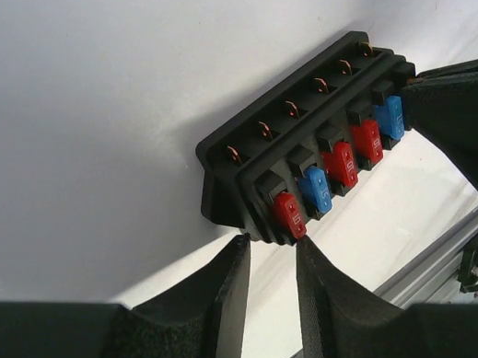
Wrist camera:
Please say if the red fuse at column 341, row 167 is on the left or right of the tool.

right

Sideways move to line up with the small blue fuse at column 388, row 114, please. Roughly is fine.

right 52 mm

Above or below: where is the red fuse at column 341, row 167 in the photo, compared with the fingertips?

above

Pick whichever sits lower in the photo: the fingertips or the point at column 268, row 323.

the point at column 268, row 323

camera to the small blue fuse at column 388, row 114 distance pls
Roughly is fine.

143 mm

